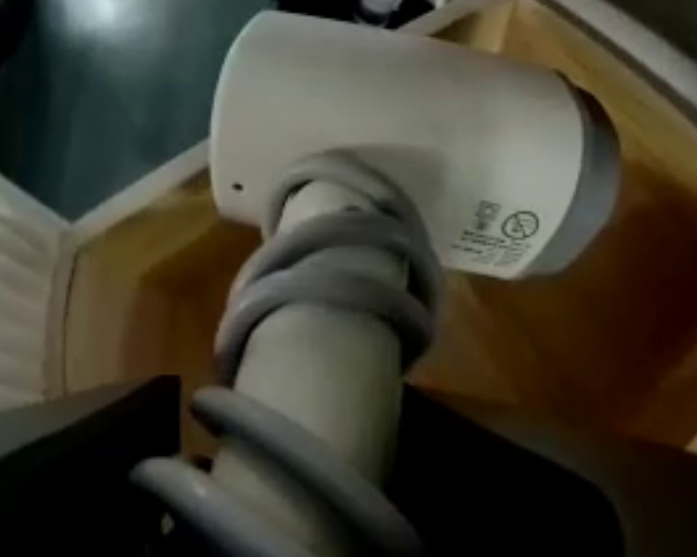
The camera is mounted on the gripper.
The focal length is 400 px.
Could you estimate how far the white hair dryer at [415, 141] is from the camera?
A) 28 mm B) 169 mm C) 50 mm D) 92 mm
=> D) 92 mm
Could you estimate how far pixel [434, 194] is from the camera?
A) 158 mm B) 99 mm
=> B) 99 mm
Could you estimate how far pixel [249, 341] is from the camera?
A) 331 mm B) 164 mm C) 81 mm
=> C) 81 mm
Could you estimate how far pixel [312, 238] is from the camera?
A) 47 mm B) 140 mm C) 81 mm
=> C) 81 mm
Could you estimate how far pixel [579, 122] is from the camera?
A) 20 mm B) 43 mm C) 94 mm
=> C) 94 mm
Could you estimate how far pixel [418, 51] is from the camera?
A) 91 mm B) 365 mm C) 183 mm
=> A) 91 mm
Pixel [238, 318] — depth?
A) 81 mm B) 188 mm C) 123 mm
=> A) 81 mm
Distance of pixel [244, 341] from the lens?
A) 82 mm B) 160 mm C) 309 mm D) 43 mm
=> A) 82 mm
